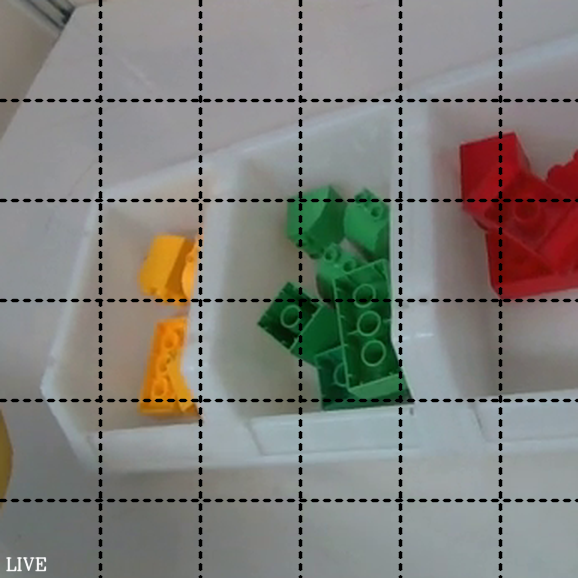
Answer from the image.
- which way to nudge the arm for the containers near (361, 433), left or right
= right
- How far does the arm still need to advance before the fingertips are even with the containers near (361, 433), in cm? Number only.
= 15.9
